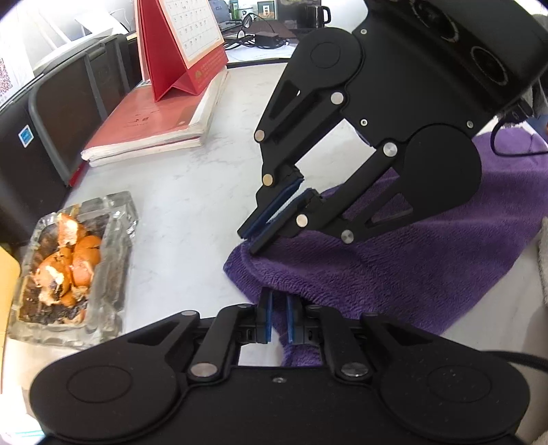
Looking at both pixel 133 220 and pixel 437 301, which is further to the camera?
pixel 133 220

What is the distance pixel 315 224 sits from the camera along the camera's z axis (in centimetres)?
13.9

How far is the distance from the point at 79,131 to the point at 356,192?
0.36 meters

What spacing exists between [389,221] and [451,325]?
0.10m

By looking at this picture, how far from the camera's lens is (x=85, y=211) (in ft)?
0.62

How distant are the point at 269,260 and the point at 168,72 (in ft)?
1.10

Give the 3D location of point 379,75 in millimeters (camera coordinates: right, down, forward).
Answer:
(50, -80, 103)

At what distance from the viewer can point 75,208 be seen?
19.0 cm

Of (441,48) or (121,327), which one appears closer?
(441,48)

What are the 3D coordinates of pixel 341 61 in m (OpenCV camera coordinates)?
(0.032, -0.091, 0.109)

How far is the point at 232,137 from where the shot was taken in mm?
286

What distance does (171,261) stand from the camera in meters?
0.19

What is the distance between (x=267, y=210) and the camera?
6.08 inches

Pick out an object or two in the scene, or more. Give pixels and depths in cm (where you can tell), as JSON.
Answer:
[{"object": "white marble table", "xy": [192, 192], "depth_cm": 23.7}, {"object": "glass ashtray", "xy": [113, 219]}, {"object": "desk calendar", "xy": [182, 45], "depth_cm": 25.2}, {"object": "fuzzy purple towel", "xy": [394, 267], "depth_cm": 17.2}]

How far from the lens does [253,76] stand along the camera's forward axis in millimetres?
410

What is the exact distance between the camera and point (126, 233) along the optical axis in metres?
0.19

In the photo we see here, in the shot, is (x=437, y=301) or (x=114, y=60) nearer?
(x=437, y=301)

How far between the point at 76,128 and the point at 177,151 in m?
0.16
